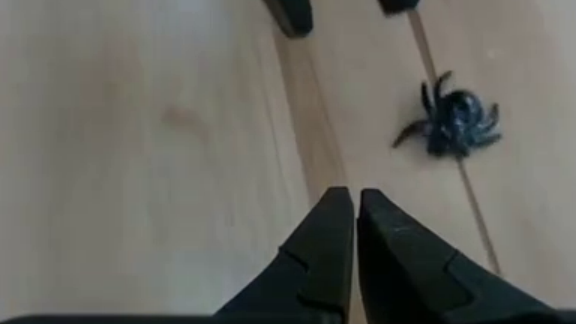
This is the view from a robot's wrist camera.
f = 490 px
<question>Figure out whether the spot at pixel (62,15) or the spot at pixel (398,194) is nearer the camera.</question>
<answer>the spot at pixel (398,194)</answer>
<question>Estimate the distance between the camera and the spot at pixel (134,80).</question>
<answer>5.9in</answer>
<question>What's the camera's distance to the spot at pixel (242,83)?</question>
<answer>5.8in</answer>
